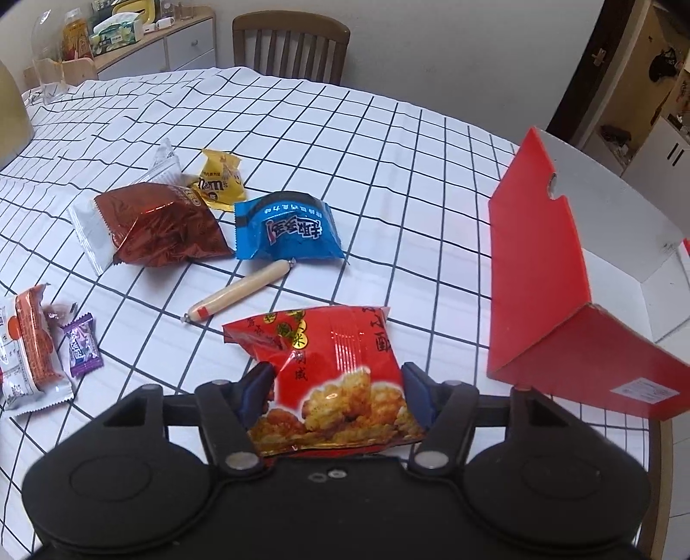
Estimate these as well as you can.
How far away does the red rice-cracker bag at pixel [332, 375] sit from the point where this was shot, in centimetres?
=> The depth is 12.9 centimetres.
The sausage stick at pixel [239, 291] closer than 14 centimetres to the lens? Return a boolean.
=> false
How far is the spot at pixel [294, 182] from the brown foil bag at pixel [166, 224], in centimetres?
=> I get 13.7 centimetres.
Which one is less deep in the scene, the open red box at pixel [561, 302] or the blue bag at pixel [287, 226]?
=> The open red box is closer.
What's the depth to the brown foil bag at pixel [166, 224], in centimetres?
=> I'd estimate 19.0 centimetres.
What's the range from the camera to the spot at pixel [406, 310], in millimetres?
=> The camera is 230 millimetres from the spot at pixel [406, 310].
